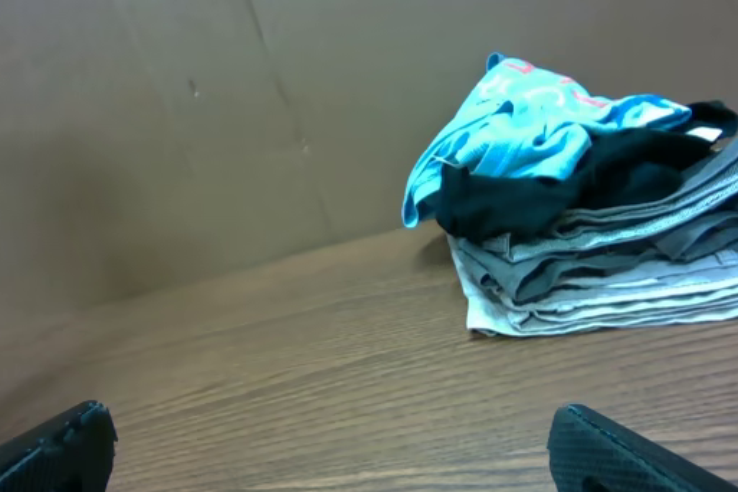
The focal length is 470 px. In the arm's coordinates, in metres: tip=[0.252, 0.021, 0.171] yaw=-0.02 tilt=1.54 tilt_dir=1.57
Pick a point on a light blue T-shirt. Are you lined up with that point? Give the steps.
Light blue T-shirt: at (528, 120)
Where the gripper would land if it went straight down: below the image
Offset right in the image ≈ 0.145 m
Offset up in the image ≈ 0.303 m
Image right, in the arm's axes = (cos(yaw), sin(yaw)) = (cos(-0.02), sin(-0.02)) = (1.000, -0.020)
Image up, in the arm's axes = (-sin(yaw), cos(yaw)) = (0.020, 1.000)
Move = offset right × image right + offset up × image up = 0.145 × (1.000, -0.020) + 0.303 × (0.020, 1.000) = (0.151, 0.300) m
Goal = tip + move = (0.252, 0.021) + (0.151, 0.300) = (0.403, 0.321) m
Length of the move = √(0.151² + 0.300²) = 0.336 m
Lined up (within 0.02 m)? 0.336 ≥ 0.02, so no
